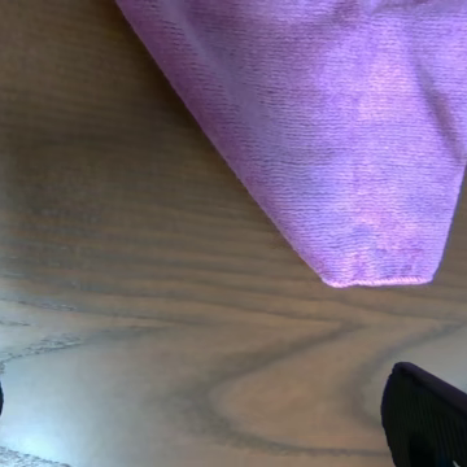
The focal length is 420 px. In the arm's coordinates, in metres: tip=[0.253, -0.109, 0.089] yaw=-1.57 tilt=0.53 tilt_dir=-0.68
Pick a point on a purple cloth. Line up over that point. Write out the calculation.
Purple cloth: at (330, 86)
Where the gripper would land: (108, 297)
Offset right in the image ≈ 0.104 m
Offset up in the image ≈ 0.100 m
Image right, in the arm's axes = (cos(yaw), sin(yaw)) = (cos(-1.57), sin(-1.57)) = (0.001, -1.000)
Image up, in the arm's axes = (-sin(yaw), cos(yaw)) = (1.000, 0.001)
Move = offset right × image right + offset up × image up = 0.104 × (0.001, -1.000) + 0.100 × (1.000, 0.001) = (0.100, -0.104) m
Goal = tip + move = (0.253, -0.109) + (0.100, -0.104) = (0.353, -0.213) m
Length of the move = √(0.100² + (-0.104)²) = 0.144 m
Lined up before moving (within 0.02 m)? 0.144 ≥ 0.02, so no
